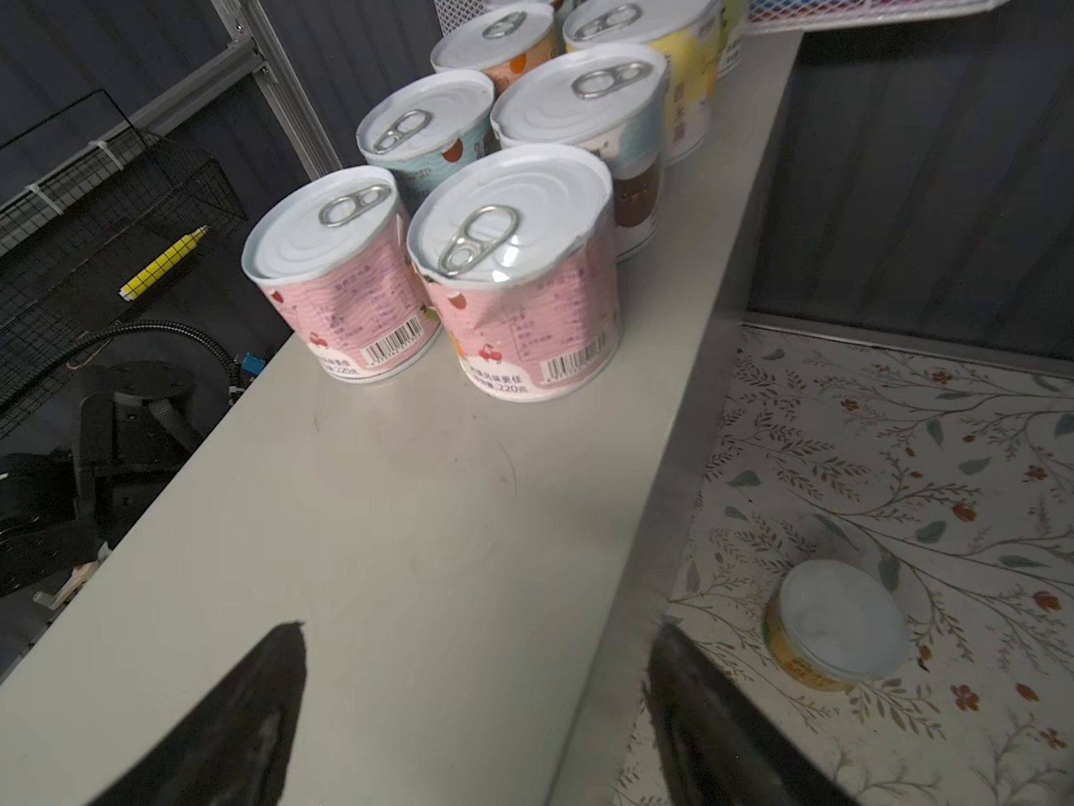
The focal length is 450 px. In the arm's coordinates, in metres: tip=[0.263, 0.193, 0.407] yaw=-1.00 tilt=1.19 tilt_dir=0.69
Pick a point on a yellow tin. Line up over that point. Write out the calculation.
Yellow tin: at (837, 625)
Spot straight below the gripper: (520, 693)
Error right in the picture ~ 0.184 m
Error up in the picture ~ 0.067 m
Picture right, in the arm's axes = (cos(yaw), sin(yaw)) = (cos(-1.00), sin(-1.00)) = (0.540, -0.841)
Picture up, in the arm's axes = (-sin(yaw), cos(yaw)) = (0.841, 0.540)
Move = error right * picture right + error up * picture up = 0.184 * (0.540, -0.841) + 0.067 * (0.841, 0.540) = (0.156, -0.119) m
New position = tip + move = (0.263, 0.193) + (0.156, -0.119) = (0.419, 0.074) m
Distance to move = sqrt(0.156**2 + (-0.119)**2) = 0.196 m
Lined up already (within 0.02 m)? 0.196 >= 0.02, so no
